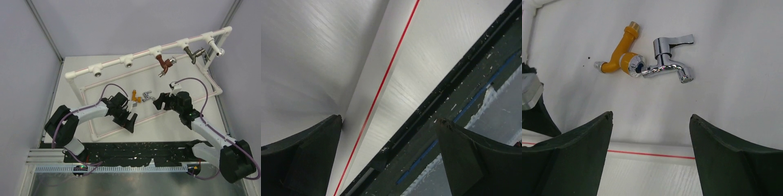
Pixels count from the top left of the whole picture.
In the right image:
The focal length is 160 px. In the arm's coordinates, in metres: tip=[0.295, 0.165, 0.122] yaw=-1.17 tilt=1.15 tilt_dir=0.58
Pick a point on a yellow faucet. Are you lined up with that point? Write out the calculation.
Yellow faucet: pixel (621, 57)
Where the gripper would land if it went straight down: (677, 125)
Gap right in the picture ≈ -0.083 m
Gap up in the picture ≈ 0.114 m
Picture right, in the arm's axes = (cos(yaw), sin(yaw)) = (cos(-1.17), sin(-1.17)) = (0.390, -0.921)
Picture up, in the arm's axes = (-sin(yaw), cos(yaw)) = (0.921, 0.390)
Move = gap right * picture right + gap up * picture up = -0.083 * (0.390, -0.921) + 0.114 * (0.921, 0.390) = (0.073, 0.121) m
Goal = tip + move = (0.295, 0.165) + (0.073, 0.121) = (0.368, 0.286) m
Distance to move = sqrt(0.073^2 + 0.121^2) = 0.141 m
Lined up (within 0.02 m)? 0.141 >= 0.02, so no
